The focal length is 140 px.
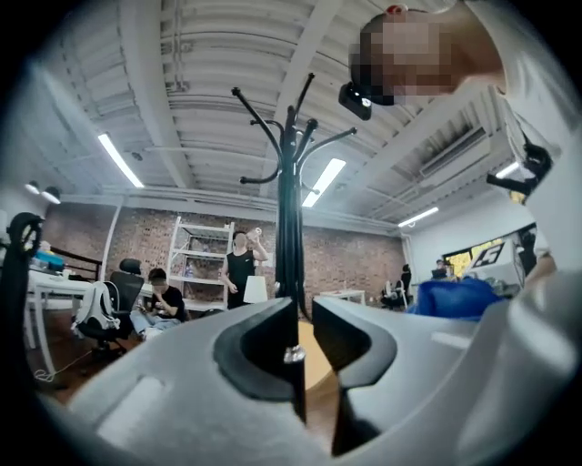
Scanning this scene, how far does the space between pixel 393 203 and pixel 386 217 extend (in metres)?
0.757

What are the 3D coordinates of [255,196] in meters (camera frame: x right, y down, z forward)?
(-0.848, -0.798, 2.914)

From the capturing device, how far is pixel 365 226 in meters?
3.724

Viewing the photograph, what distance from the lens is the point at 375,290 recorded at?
3180mm

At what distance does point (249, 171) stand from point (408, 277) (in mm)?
3620

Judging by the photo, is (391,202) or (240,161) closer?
(240,161)

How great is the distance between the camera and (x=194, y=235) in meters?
2.263

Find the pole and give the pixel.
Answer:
(289,228)

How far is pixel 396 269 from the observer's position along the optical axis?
371.5 centimetres

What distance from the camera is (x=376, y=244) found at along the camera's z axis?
12.231 feet

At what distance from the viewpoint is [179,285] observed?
1.934 meters

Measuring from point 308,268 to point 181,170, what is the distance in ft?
9.705

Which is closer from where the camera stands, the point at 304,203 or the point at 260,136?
the point at 260,136

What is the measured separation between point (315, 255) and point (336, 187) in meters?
1.538

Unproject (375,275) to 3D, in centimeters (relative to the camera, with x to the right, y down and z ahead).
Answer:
(219.5, 117.6, 333.5)

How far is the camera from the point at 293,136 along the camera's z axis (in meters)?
0.322

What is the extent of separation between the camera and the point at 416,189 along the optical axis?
205.9 cm
